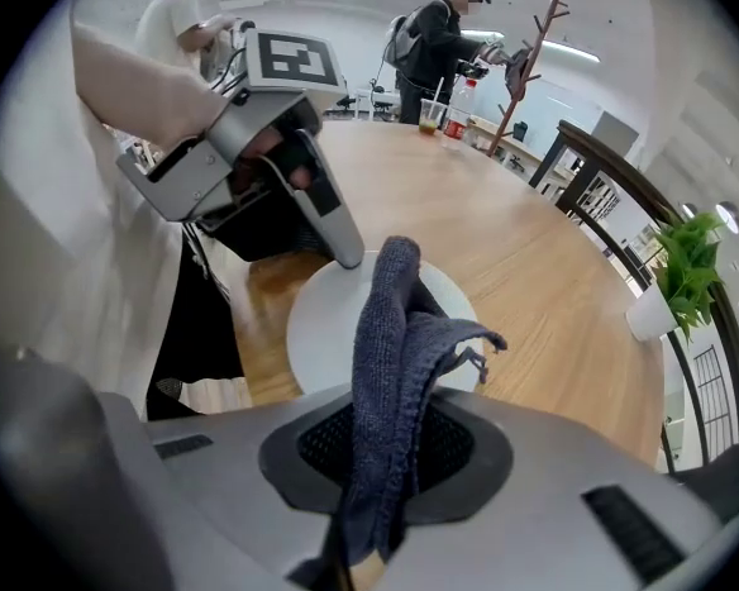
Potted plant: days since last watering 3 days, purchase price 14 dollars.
I'd like to know how much farther point (471, 243) is than point (514, 372) from where the camera is. In centimeters, please. A rough figure will do.
Answer:
Roughly 9 centimeters.
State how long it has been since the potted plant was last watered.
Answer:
The potted plant was last watered 3 days ago.
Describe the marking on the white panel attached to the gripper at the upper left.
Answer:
It has a blocky black-and-white square pattern, like a printed visual tag.
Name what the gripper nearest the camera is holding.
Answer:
A dark blue cloth
how far away is the cloth near (390, 346) from the camera in this shot
In centimeters, please. A rough figure will do.
Answer:
Maybe 8 centimeters.
please estimate depth for the plate near (319, 322)
In centimeters, please. A rough figure will do.
Answer:
14 centimeters or so.
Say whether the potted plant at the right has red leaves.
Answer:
No, they are green.
